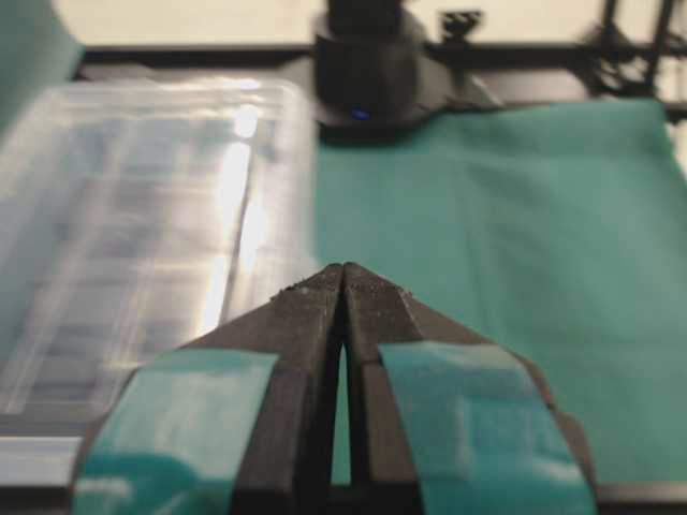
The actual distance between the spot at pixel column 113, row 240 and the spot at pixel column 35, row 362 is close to 4 inches.
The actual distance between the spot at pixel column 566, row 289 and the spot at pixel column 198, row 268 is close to 8 inches.
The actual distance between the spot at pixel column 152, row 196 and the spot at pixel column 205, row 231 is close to 2 inches.
